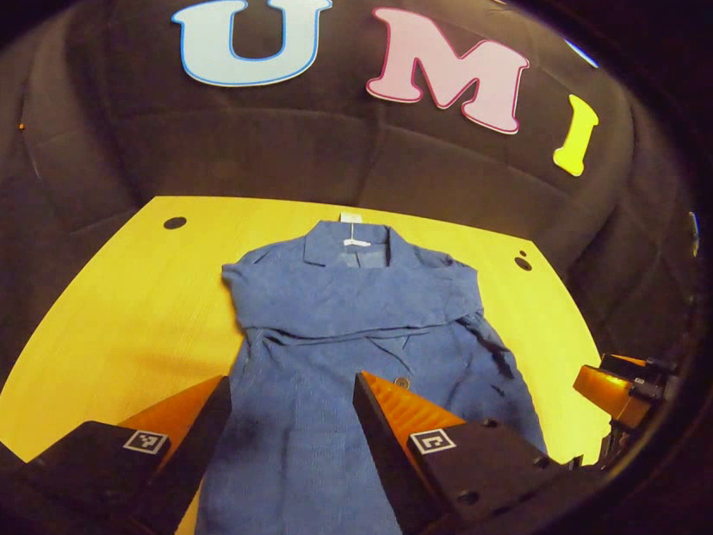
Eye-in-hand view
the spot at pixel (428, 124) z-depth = 19.6 in
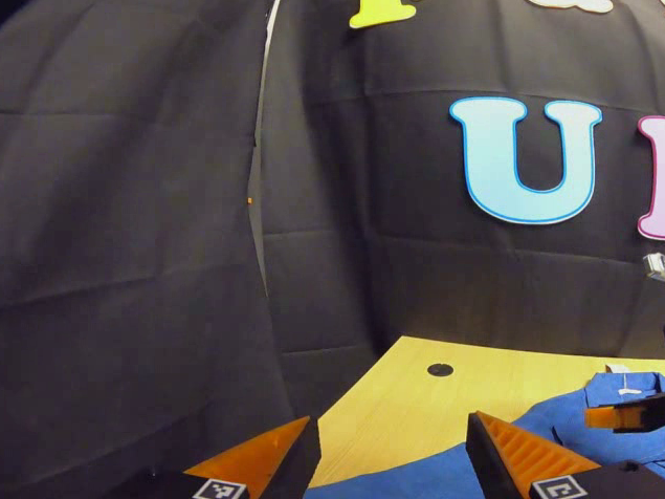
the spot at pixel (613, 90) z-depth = 16.3 in
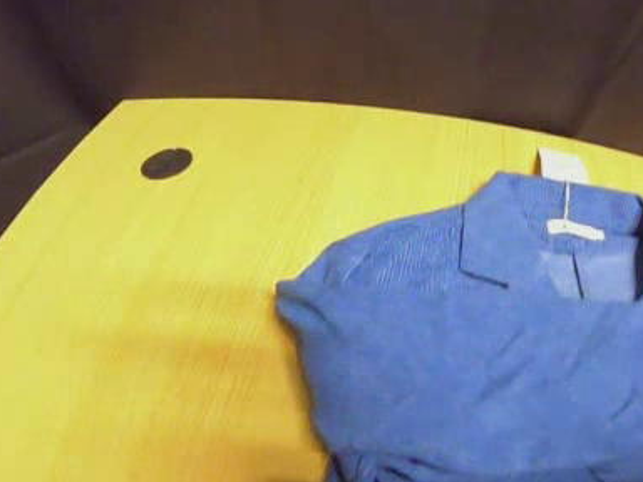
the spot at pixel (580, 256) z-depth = 17.2 in
